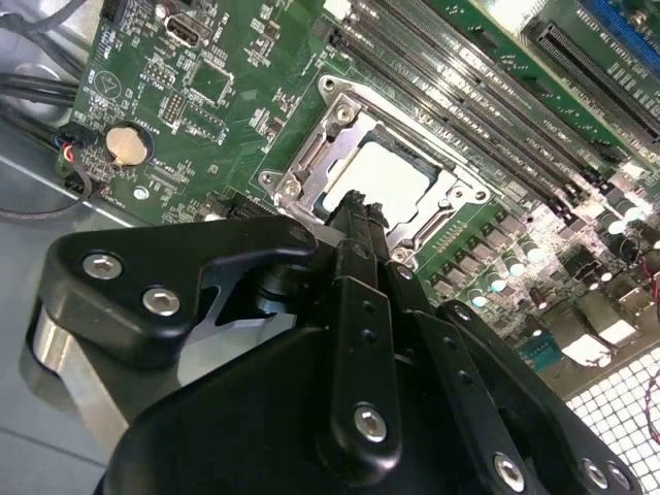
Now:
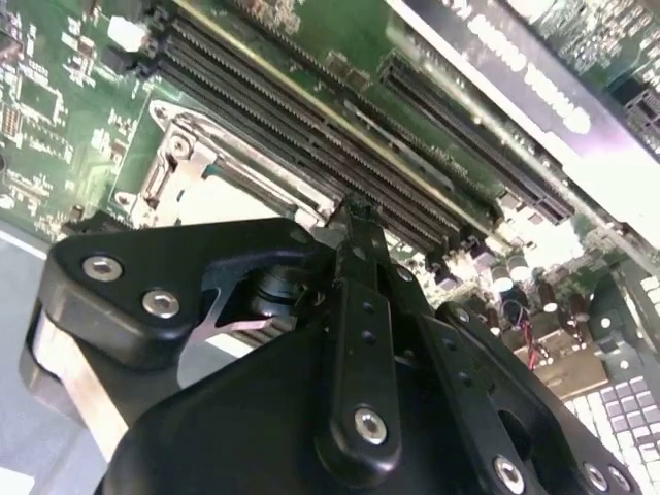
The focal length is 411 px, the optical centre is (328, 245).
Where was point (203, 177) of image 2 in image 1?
[360, 145]
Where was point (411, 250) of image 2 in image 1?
[533, 204]
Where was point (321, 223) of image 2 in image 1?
[460, 181]
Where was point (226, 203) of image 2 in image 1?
[378, 168]
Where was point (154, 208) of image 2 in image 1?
[301, 183]
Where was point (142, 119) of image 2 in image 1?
[307, 94]
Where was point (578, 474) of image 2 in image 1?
on the gripper
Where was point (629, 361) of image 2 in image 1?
out of view
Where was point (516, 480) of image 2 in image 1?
on the gripper
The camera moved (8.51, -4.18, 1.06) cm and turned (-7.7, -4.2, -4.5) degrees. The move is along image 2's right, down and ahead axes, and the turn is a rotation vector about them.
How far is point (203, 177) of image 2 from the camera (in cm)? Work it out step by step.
In image 1: (360, 145)
Lens distortion: small
Without the rotation = (360, 145) rotated by (7.7, 4.2, 4.5) degrees = (403, 87)
Parallax in x = 403 − 203 = 200 px
Pixels from centre = 403 − 328 = 75 px
Depth = (focal length × move right − pixels from centre × move ahead) ÷ parallax = (411 × 8.51 − 75 × 1.06) ÷ 200 = (3497.61 − 79.5) ÷ 200 = 3418.11 ÷ 200 = 17.1 cm
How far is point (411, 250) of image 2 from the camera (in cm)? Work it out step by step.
In image 1: (533, 204)
Lens distortion: small
Without the rotation = (533, 204) rotated by (7.7, 4.2, 4.5) degrees = (582, 163)
Parallax in x = 582 − 411 = 171 px
Pixels from centre = 582 − 328 = 254 px
Depth = (focal length × move right − pixels from centre × move ahead) ÷ parallax = (411 × 8.51 − 254 × 1.06) ÷ 171 = (3497.61 − 269.24) ÷ 171 = 3228.37 ÷ 171 = 18.9 cm
